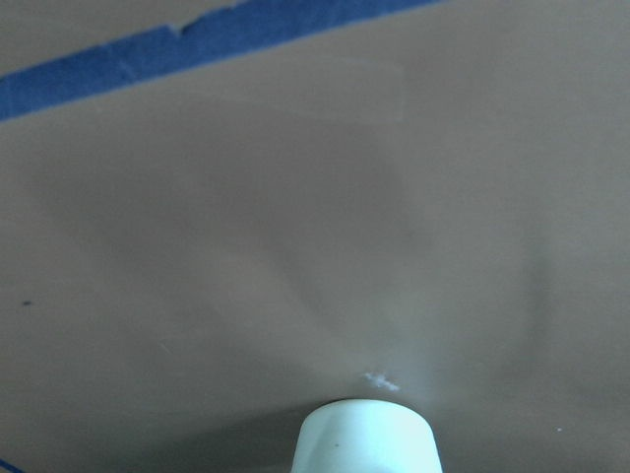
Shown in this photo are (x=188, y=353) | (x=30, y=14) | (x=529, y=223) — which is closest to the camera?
(x=30, y=14)

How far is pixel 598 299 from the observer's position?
0.139 meters

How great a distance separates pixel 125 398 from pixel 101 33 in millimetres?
165

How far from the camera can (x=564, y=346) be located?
0.157 metres

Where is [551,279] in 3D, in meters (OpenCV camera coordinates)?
(0.070, 0.012, 0.135)

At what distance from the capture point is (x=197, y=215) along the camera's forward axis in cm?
12.7

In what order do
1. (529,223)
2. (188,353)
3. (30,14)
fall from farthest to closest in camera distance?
(188,353)
(529,223)
(30,14)

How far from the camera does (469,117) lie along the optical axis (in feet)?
0.334

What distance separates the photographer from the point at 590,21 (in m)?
0.087

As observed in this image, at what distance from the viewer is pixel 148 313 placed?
0.526ft

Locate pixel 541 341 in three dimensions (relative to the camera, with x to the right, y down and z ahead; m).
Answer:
(0.077, 0.035, 0.155)

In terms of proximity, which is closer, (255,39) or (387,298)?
(255,39)

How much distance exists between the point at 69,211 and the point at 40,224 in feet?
0.039

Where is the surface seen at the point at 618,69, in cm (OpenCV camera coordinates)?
(6.2, -3.4, 9.2)

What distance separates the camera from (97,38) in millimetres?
96

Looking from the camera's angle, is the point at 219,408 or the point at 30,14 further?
the point at 219,408

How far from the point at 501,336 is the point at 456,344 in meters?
0.015

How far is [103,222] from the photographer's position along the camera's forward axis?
0.131 m

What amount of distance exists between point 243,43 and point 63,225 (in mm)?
79

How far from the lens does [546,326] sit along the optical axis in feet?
0.492

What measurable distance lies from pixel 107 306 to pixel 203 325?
0.109 ft

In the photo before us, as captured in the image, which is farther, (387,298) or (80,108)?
(387,298)

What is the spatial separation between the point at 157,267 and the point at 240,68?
72 mm
